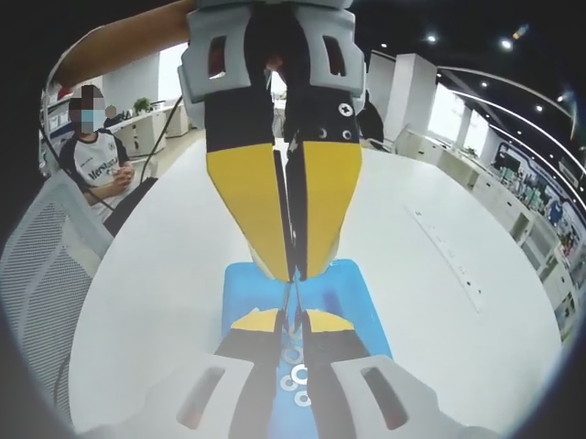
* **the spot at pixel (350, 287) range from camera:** 17.8 cm.
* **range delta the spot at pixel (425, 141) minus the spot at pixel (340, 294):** 223.5 cm.
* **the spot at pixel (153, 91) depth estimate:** 284.2 cm.
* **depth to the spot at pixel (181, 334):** 14.4 cm.
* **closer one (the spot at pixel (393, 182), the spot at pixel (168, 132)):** The spot at pixel (393, 182).
